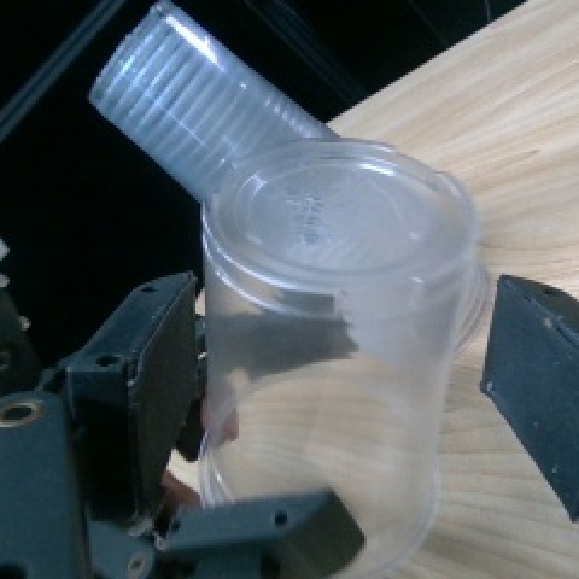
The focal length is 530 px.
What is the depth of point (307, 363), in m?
0.109
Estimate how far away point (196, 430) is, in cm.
18.1
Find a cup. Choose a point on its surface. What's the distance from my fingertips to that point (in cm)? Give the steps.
Where the fingertips would meet: at (332, 329), depth ≈ 11.2 cm
Cup: at (196, 109), depth ≈ 18.8 cm
Forward = object depth - fingertip depth = 18.8 - 11.2 = 7.6 cm
Right of the fingertips ≈ -4.3 cm
Down from the fingertips ≈ -7.3 cm
Straight-line distance = sqrt(forward^2 + right^2 + down^2) = sqrt(7.6^2 + (-4.3)^2 + (-7.3)^2) = 11.4 cm
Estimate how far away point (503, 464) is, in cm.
18.6
